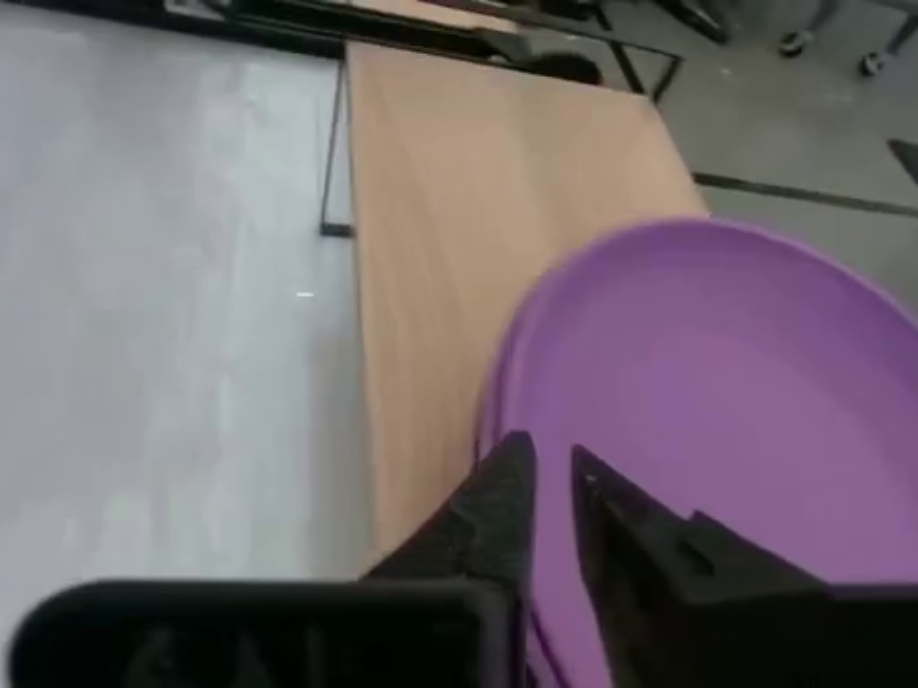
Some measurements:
In the photo, the shelf board seen at [442, 211] is found to the left of the gripper.
